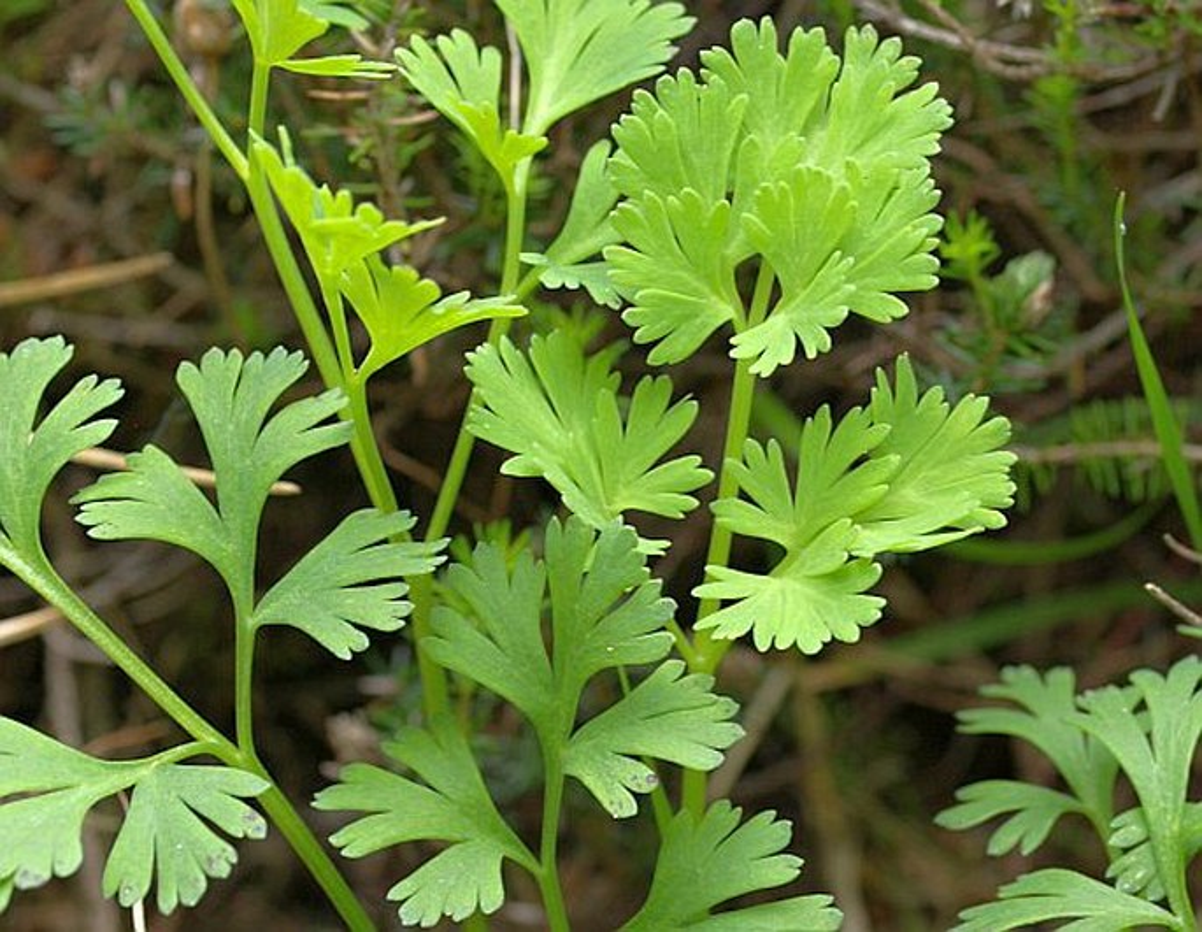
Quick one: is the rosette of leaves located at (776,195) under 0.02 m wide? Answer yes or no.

no

